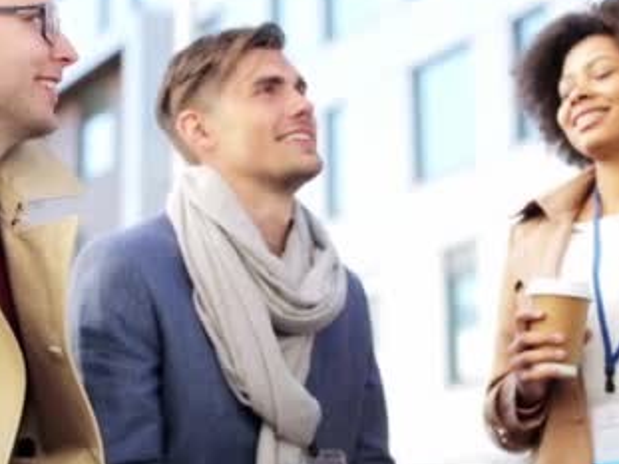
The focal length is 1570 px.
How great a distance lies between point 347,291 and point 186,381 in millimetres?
552

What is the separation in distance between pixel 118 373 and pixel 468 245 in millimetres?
12788

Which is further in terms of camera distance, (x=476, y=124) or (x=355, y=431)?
(x=476, y=124)

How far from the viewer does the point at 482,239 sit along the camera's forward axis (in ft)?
50.8

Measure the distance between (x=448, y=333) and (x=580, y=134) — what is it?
489 inches

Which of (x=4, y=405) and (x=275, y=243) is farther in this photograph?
(x=275, y=243)

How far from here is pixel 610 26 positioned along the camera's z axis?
3.69 m

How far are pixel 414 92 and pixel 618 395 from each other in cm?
1375

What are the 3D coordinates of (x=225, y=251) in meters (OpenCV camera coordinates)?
(-0.18, 0.04, 3.32)

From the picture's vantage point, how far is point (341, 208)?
58.9ft

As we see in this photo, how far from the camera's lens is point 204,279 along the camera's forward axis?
328 cm

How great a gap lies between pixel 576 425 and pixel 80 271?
3.60 feet

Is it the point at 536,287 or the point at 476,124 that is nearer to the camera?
the point at 536,287

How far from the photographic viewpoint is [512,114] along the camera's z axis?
14708mm

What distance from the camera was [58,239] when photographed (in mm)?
2777

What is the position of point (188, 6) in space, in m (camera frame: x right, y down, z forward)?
(-0.54, -1.00, 6.94)

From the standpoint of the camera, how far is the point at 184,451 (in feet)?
10.4

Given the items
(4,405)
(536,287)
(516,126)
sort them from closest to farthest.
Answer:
(4,405) → (536,287) → (516,126)

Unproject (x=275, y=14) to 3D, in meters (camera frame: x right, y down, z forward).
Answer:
(-0.42, -2.69, 19.48)

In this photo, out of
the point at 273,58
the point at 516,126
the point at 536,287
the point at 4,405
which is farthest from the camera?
the point at 516,126

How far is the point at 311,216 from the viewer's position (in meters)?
3.73

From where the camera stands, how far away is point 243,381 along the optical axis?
10.5 feet

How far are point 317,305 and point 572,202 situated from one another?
0.66 meters
